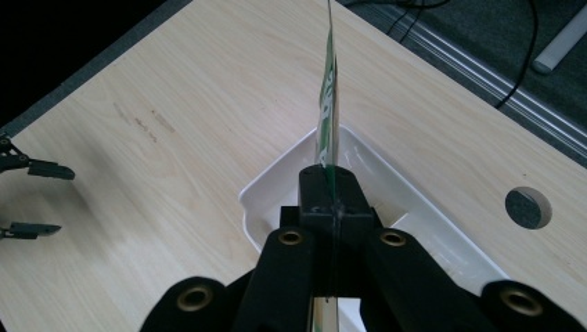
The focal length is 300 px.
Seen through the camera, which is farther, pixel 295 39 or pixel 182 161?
pixel 295 39

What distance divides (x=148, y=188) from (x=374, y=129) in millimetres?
301

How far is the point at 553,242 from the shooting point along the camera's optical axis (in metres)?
0.329

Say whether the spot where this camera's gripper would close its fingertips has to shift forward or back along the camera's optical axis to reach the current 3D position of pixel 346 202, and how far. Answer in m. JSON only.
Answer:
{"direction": "back", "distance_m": 0.026}

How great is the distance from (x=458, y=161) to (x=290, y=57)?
0.872 feet

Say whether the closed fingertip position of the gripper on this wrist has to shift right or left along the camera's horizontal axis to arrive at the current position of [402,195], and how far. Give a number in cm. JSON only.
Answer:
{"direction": "right", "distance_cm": 9.6}

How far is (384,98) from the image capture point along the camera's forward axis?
15.81 inches

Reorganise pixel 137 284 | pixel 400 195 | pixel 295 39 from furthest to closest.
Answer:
pixel 295 39 > pixel 137 284 > pixel 400 195

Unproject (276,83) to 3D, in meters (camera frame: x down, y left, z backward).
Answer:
(-0.115, 0.024, -0.423)

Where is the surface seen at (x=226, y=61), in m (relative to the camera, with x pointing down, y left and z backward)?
(-0.154, 0.098, -0.442)

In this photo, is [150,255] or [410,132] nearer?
[150,255]

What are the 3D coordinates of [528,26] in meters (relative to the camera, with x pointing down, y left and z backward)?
(-0.551, -0.931, -1.184)

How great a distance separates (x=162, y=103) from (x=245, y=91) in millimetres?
120

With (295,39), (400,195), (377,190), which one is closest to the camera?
(400,195)

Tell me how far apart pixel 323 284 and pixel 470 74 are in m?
1.304

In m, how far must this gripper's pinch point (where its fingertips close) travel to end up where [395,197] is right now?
0.212

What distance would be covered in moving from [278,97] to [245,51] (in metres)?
0.095

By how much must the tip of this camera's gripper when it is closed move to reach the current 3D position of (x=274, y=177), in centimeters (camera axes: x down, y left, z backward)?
(0.6, 2.7, -19.2)

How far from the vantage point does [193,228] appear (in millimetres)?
365

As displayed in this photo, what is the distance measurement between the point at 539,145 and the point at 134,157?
20.29 inches

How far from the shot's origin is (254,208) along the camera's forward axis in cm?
32.2

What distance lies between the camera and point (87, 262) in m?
0.364

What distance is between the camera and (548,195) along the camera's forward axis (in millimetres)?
345

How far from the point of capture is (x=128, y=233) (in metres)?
0.371

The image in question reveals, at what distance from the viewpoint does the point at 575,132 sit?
3.374 ft

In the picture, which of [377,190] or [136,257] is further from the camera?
[136,257]

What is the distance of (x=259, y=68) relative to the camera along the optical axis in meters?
0.433
